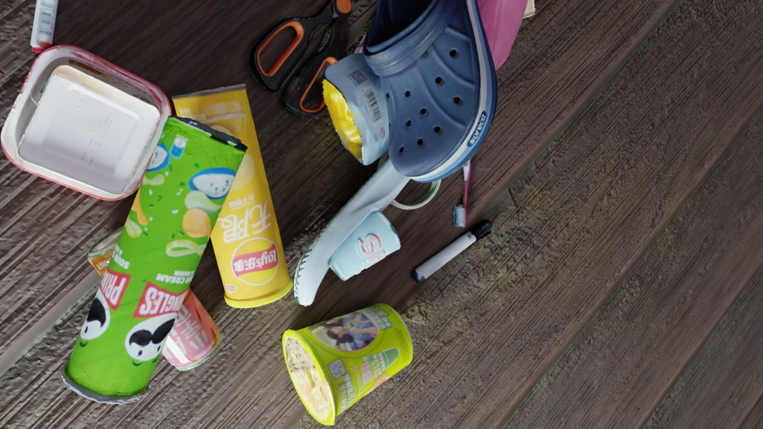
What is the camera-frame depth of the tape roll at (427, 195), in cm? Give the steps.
Opposite edges: (377, 166), (435, 195)
Real size parallel to the image plane ≈ 7.9 cm
Size in pixels = sqrt((435 - 377)^2 + (195 - 166)^2) = 65 px
Focal length ≈ 550 px
Distance from the camera = focal length * real size / size in pixels = 550 * 7.9 / 65 = 66.8 cm
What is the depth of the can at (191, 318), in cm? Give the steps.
Opposite edges: (106, 235), (205, 361)
Real size parallel to the image plane ≈ 15.6 cm
Size in pixels = sqrt((205 - 106)^2 + (361 - 235)^2) = 160 px
Distance from the camera = focal length * real size / size in pixels = 550 * 15.6 / 160 = 53.6 cm
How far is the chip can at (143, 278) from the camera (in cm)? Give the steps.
Opposite edges: (210, 127), (96, 400)
Real size parallel to the image plane ≈ 25.0 cm
Size in pixels = sqrt((210 - 96)^2 + (400 - 127)^2) = 296 px
Distance from the camera = focal length * real size / size in pixels = 550 * 25.0 / 296 = 46.5 cm
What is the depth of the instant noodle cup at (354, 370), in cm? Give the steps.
Opposite edges: (290, 380), (412, 339)
Real size parallel to the image plane ≈ 14.6 cm
Size in pixels = sqrt((412 - 290)^2 + (380 - 339)^2) = 129 px
Distance from the camera = focal length * real size / size in pixels = 550 * 14.6 / 129 = 62.2 cm
